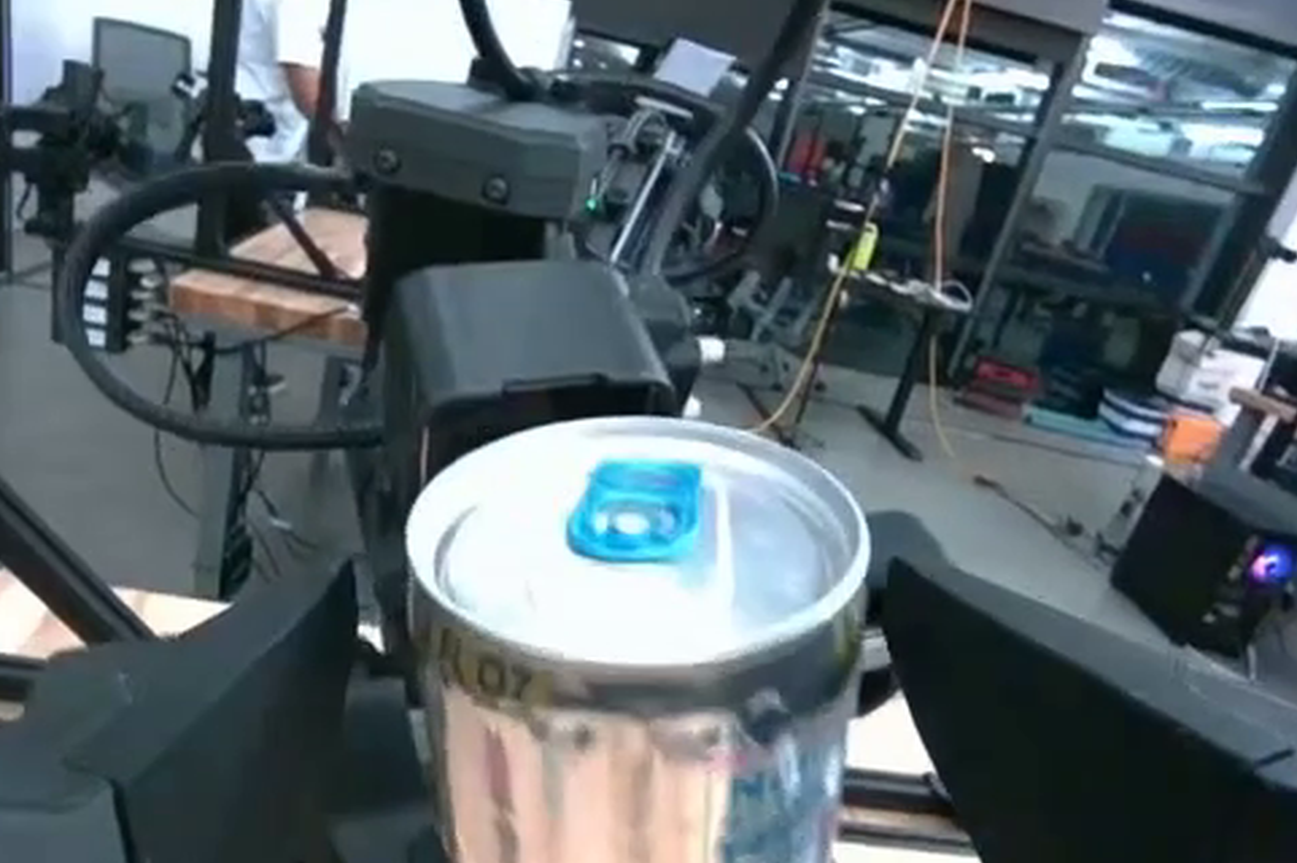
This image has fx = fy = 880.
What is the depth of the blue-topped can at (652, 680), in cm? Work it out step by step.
Actual size ≈ 4.7 cm
Edges: (421, 680), (853, 680)
Size in the image = 853 - 421 = 432 px
Depth = focal length · actual size / size in the image = 880 · 4.7 / 432 = 9.6 cm
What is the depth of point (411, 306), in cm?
16.3
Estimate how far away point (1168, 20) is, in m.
4.263
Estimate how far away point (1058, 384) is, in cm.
479.2
